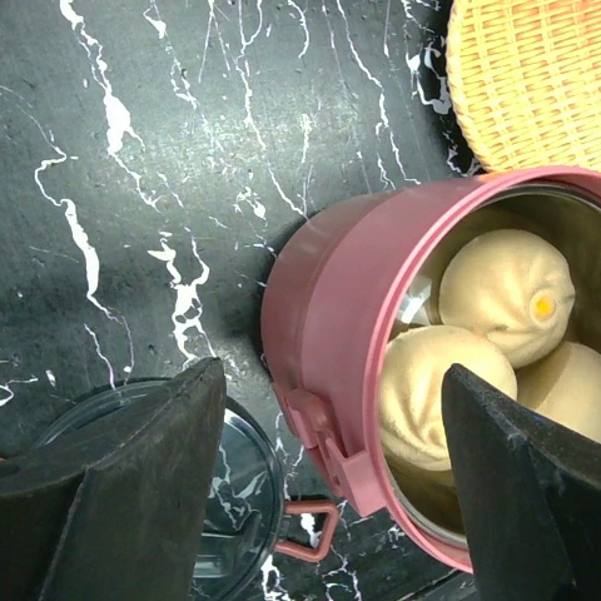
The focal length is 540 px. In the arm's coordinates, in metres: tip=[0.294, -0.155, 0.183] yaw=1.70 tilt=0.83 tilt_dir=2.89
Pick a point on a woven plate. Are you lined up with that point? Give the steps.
Woven plate: at (561, 63)
Spot straight below the gripper: (221, 303)
Offset right in the image ≈ 0.220 m
Offset up in the image ≈ 0.151 m
Image right, in the arm's axes = (cos(yaw), sin(yaw)) = (cos(1.70), sin(1.70)) = (-0.129, 0.992)
Image up, in the arm's axes = (-sin(yaw), cos(yaw)) = (-0.992, -0.129)
Move = offset right × image right + offset up × image up = 0.220 × (-0.129, 0.992) + 0.151 × (-0.992, -0.129) = (-0.178, 0.199) m
Target = tip + move = (0.294, -0.155) + (-0.178, 0.199) = (0.116, 0.044) m
Distance to move = √((-0.178)² + 0.199²) = 0.267 m
Lined up (within 0.02 m)? 0.267 ≥ 0.02, so no
